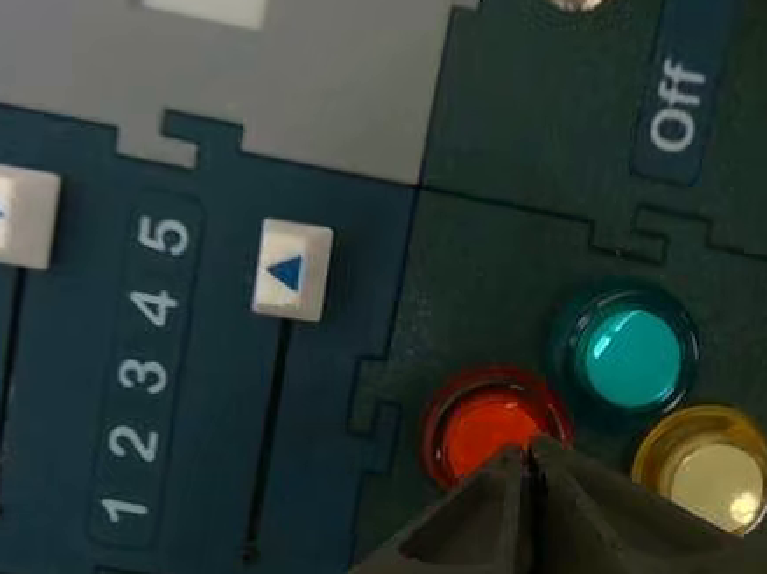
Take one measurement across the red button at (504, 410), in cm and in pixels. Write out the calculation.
Physical size ≈ 3.0 cm
Opposite edges: (420, 444), (552, 391)
Apparent size = √((552 − 420)² + (444 − 391)²) = 142 px
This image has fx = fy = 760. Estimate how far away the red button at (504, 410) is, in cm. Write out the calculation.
Distance from the camera = focal length × physical size ÷ apparent size = 760 × 3.0 ÷ 142 = 16.1 cm
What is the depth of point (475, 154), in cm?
15.6
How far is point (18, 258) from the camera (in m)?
0.146
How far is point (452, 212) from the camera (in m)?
0.157
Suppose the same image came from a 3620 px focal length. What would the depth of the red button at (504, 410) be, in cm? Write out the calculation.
Distance from the camera = focal length × physical size ÷ apparent size = 3620 × 3.0 ÷ 142 = 76.5 cm
